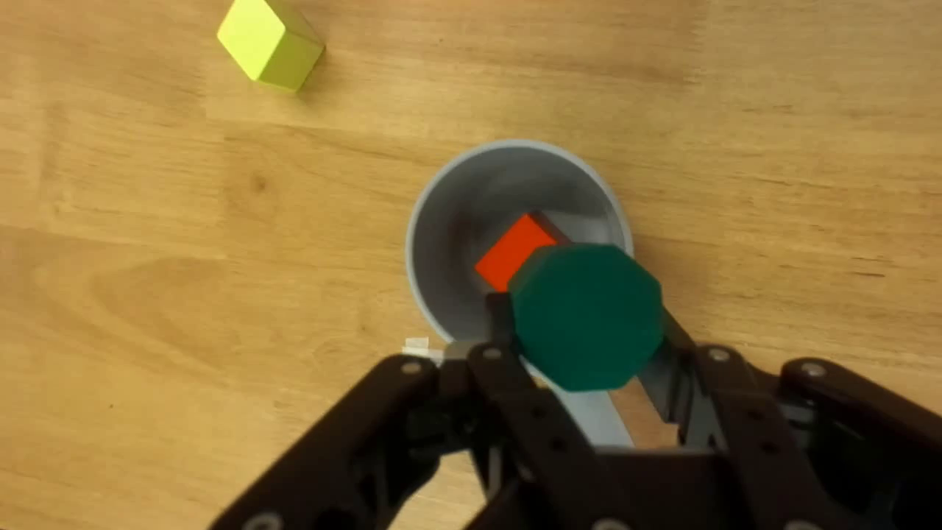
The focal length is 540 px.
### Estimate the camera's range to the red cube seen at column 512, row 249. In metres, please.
Roughly 0.22 m from the viewpoint.

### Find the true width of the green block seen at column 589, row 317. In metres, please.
That'd be about 0.04 m.

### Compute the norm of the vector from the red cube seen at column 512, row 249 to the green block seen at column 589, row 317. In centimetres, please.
Looks like 8 cm.

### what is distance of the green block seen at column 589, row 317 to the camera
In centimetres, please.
The depth is 15 cm.

